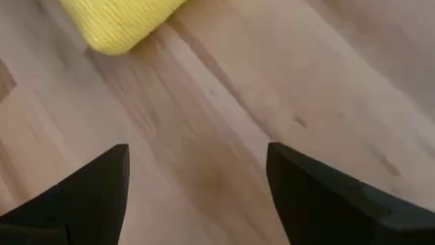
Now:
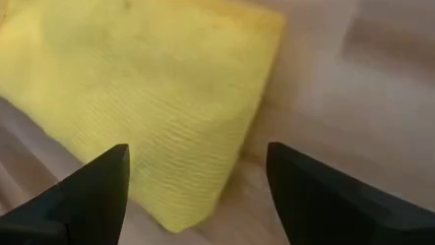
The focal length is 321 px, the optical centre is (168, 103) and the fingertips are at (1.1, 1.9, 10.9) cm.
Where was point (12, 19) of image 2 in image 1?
out of view
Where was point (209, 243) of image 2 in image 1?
[105, 85]
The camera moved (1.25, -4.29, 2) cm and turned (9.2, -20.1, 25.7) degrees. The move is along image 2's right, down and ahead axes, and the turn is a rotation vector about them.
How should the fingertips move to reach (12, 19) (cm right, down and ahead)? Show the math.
Match in image 1: out of view, so can't triangulate
Estimated depth ≈ 21.0 cm
Right of the camera = (x − centre x) × depth ÷ focal length = (12 − 168) × 21.0 ÷ 321 = -10.2 cm
Down from the camera = (y − centre y) × depth ÷ focal length = (19 − 103) × 21.0 ÷ 321 = -5.5 cm
From the fingertips = (right, down, depth) − fingertips = (-10.2, -5.5, 21.0) − (1.1, 1.9, 10.9) = (-11.3, -7.4, 10.1) cm
Would closing now pinch that exact spot? no
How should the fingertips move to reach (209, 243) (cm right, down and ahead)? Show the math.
Match in image 1: (105, 85)
Lens distortion: small
With the camera's turn undone = (105, 85) rotated by (-9.2, 20.1, -25.7) degrees = (225, 139)
Disparity in y = 139 − 243 = -104 px
Pixels from centre = 139 − 103 = 36 px
Depth = (focal length × move down − pixels from centre × move ahead) ÷ disparity = (321 × (-4.29) − 36 × 2) ÷ (-104) = (-1377.09 − 72) ÷ (-104) = -1449.09 ÷ (-104) = 13.9 cm
Right of the camera = (x − centre x) × depth ÷ focal length = (209 − 168) × 13.9 ÷ 321 = 1.8 cm
Down from the camera = (y − centre y) × depth ÷ focal length = (243 − 103) × 13.9 ÷ 321 = 6.1 cm
From the fingertips = (right, down, depth) − fingertips = (1.8, 6.1, 13.9) − (1.1, 1.9, 10.9) = (0.7, 4.2, 3.0) cm
Would closing now pinch that exact spot? no
